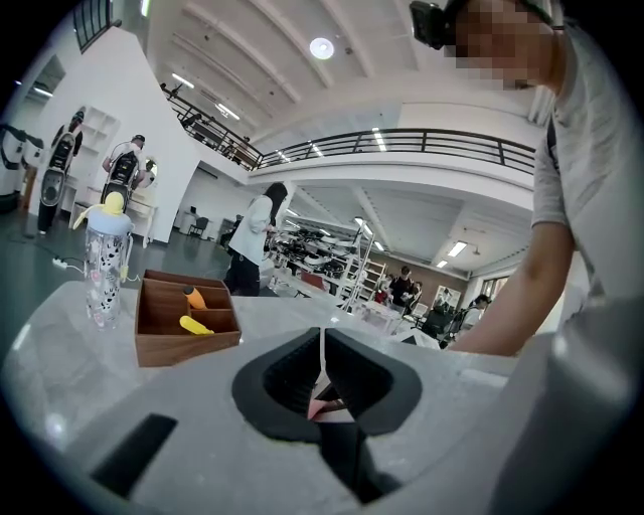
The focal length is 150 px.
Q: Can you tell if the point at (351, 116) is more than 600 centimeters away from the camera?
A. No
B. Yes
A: A.
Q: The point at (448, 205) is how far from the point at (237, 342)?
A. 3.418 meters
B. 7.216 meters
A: A.
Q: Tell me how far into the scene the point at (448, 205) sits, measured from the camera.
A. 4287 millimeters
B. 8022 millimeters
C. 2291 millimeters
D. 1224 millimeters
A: C.
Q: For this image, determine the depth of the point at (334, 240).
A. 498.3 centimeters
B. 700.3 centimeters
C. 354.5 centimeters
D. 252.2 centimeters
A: D.
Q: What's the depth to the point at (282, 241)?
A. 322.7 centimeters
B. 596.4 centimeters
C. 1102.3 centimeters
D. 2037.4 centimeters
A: A.
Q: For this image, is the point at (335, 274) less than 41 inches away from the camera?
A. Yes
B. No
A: B.
